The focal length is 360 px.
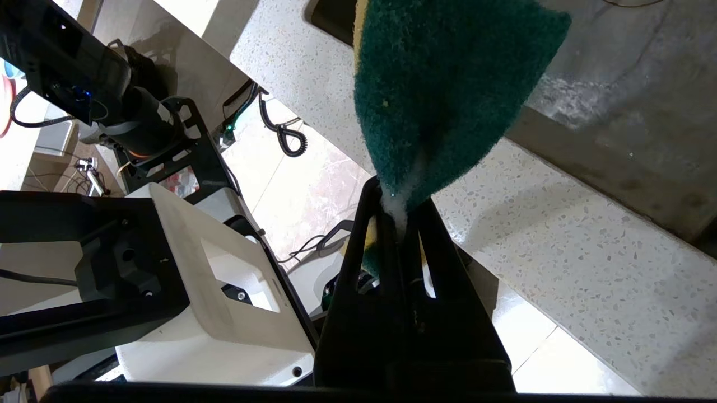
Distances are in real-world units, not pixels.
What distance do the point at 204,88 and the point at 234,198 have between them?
1.818 m

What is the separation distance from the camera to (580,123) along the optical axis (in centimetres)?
46.8

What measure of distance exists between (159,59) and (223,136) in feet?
3.208

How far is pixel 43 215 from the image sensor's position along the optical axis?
0.233m

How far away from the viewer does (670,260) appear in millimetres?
252

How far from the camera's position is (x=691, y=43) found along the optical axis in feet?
1.357

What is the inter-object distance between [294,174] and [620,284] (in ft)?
4.983

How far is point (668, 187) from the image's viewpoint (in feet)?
1.366

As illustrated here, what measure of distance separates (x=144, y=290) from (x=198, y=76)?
86.87 inches

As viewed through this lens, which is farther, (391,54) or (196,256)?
(196,256)

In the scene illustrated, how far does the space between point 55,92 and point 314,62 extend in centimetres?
31.2

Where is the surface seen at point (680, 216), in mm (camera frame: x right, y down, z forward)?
(368, 15, 409)

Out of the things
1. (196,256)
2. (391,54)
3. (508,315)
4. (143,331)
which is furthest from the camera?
(508,315)

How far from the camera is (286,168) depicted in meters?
1.716

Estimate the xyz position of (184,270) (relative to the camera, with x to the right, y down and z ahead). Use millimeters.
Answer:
(-130, 50, 266)

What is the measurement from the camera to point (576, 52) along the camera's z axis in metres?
0.475

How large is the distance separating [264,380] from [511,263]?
30.3 centimetres

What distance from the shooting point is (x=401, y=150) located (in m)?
0.098

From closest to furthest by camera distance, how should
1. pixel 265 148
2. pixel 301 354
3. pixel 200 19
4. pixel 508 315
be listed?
pixel 301 354 → pixel 200 19 → pixel 508 315 → pixel 265 148

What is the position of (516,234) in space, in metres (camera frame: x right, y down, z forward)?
(0.134, 0.027, 0.308)

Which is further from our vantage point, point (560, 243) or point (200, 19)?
point (200, 19)

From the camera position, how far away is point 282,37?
471 millimetres

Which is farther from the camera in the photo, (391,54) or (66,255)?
(66,255)
